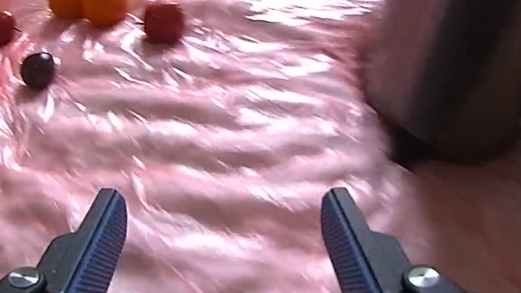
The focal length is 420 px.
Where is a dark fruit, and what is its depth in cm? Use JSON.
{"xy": [165, 21], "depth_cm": 31.6}
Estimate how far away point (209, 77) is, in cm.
29.0
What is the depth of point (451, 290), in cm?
6.6
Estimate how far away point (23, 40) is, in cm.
33.9
